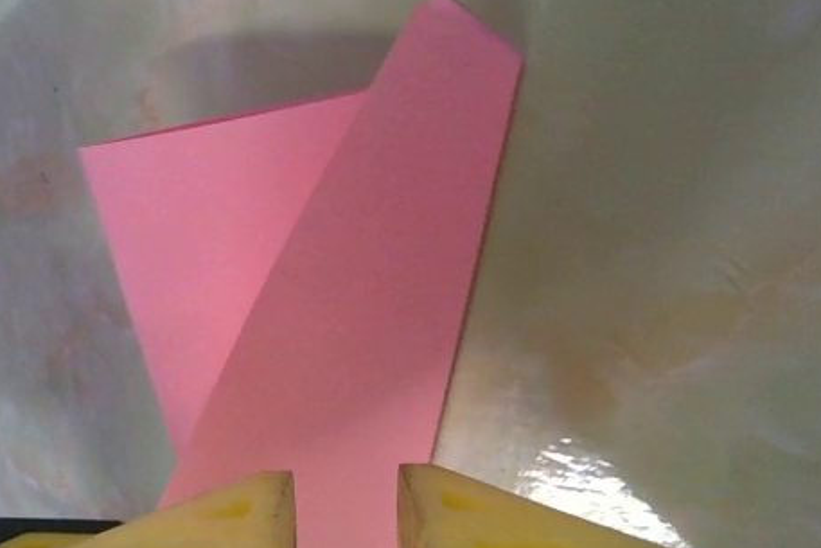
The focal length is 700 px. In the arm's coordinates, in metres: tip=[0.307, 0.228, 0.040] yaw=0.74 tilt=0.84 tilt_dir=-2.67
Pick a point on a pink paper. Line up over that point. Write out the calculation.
Pink paper: pixel (329, 390)
Going straight down, the gripper lands at: (464, 428)
Offset right in the picture ≈ -0.024 m
Offset up in the picture ≈ 0.000 m
Picture right, in the arm's axes = (cos(yaw), sin(yaw)) = (cos(0.74), sin(0.74)) = (0.738, 0.674)
Picture up, in the arm's axes = (-sin(yaw), cos(yaw)) = (-0.674, 0.738)
Move = offset right × picture right + offset up × picture up = -0.024 × (0.738, 0.674) + 0.000 × (-0.674, 0.738) = (-0.018, -0.016) m
Target = tip + move = (0.307, 0.228) + (-0.018, -0.016) = (0.289, 0.212) m
Length of the move = √((-0.018)² + (-0.016)²) = 0.024 m
Lined up to begin with (within 0.02 m)? 0.024 ≥ 0.02, so no
